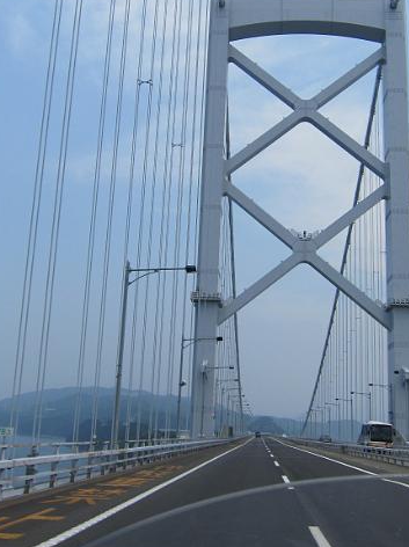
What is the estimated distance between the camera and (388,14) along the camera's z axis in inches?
1990

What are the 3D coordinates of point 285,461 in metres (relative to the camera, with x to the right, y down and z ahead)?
(3.08, 7.11, 29.94)

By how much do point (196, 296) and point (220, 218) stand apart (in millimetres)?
5013

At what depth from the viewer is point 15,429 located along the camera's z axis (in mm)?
15207

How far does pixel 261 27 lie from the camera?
5192 cm

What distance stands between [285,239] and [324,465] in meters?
21.3

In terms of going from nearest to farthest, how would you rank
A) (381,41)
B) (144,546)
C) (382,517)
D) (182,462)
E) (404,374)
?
(144,546), (382,517), (182,462), (404,374), (381,41)

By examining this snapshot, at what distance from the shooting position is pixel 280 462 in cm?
2884

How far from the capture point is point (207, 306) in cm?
4629

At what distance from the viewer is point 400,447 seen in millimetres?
39047

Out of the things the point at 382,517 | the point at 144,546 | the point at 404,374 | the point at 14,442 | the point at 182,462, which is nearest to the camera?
the point at 144,546

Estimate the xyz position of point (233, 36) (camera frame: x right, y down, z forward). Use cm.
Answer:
(199, -1624, 5276)

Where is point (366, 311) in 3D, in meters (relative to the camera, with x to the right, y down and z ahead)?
(9.62, 2.21, 46.32)

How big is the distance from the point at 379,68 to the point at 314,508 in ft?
171

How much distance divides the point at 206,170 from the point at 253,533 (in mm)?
39888

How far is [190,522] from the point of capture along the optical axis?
10256 mm

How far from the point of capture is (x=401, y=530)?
32.3 feet

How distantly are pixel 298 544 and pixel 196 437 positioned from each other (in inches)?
1532

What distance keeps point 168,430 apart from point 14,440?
25133 millimetres

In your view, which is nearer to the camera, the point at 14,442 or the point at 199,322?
the point at 14,442

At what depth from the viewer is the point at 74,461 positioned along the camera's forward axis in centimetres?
1817

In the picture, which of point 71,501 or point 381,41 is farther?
point 381,41
